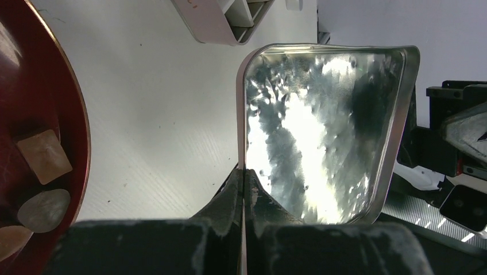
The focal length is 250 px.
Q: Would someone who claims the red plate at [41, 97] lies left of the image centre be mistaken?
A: no
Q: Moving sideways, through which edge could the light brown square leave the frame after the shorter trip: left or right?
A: left
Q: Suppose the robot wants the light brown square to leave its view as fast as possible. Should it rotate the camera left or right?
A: right
